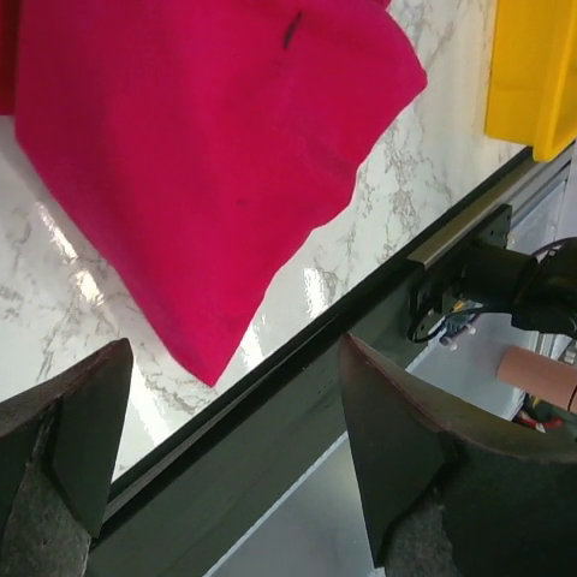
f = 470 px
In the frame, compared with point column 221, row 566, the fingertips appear higher.
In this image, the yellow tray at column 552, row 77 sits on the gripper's right.
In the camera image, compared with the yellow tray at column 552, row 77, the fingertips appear lower.
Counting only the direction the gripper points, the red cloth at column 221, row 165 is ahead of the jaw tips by 9.5 cm.
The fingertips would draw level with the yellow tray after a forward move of 28.7 cm.
